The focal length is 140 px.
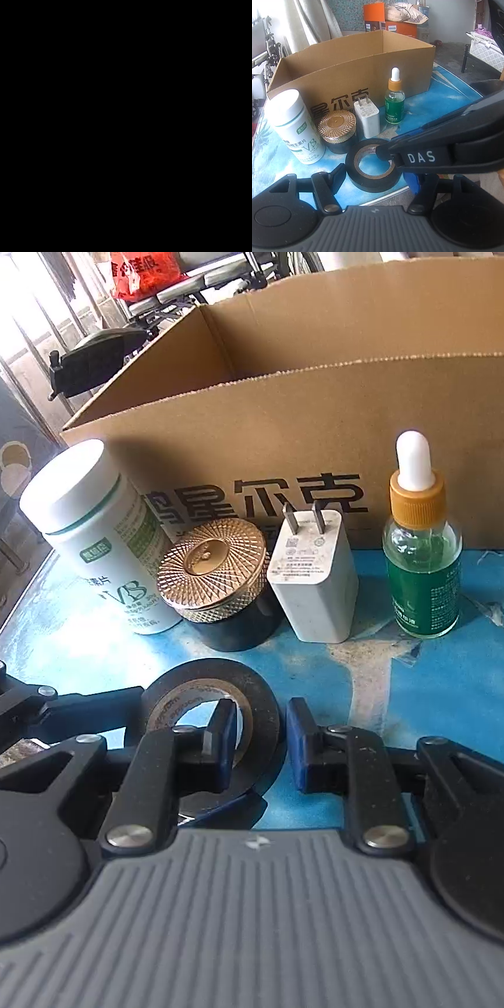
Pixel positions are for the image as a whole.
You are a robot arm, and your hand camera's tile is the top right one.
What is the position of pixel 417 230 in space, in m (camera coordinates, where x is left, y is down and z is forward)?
(-0.016, 0.041, 0.045)

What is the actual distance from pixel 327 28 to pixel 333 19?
10.7cm

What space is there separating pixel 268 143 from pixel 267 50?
120.3 cm

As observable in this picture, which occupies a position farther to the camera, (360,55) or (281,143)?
(360,55)

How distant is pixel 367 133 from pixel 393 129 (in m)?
0.054

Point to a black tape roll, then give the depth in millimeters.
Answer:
[371, 168], 205 millimeters

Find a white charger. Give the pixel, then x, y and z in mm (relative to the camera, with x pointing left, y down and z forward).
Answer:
(367, 118), at (14, -11, 206)

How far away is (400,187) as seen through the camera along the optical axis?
0.599ft

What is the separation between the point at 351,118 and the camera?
20.4 cm

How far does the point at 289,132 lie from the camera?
156 millimetres

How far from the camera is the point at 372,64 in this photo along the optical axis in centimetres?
21.9

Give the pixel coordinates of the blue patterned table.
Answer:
(431, 116)

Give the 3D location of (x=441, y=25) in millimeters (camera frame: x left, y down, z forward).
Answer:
(-1240, -1966, 2110)

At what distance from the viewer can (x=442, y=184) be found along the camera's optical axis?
82 mm

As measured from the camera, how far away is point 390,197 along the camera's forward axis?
0.578 ft

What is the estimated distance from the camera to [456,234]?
0.038 meters

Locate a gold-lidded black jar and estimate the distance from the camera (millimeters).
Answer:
(338, 130), 191 millimeters

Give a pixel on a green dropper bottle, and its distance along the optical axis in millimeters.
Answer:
(394,101), 219 millimeters

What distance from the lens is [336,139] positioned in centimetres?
18.7

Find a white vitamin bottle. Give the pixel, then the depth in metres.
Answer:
(296, 128), 0.159 metres

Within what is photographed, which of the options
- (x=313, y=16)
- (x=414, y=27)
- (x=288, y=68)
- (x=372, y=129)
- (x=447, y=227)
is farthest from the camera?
(x=414, y=27)

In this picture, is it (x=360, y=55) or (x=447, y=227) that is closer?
(x=447, y=227)

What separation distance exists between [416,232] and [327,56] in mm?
440
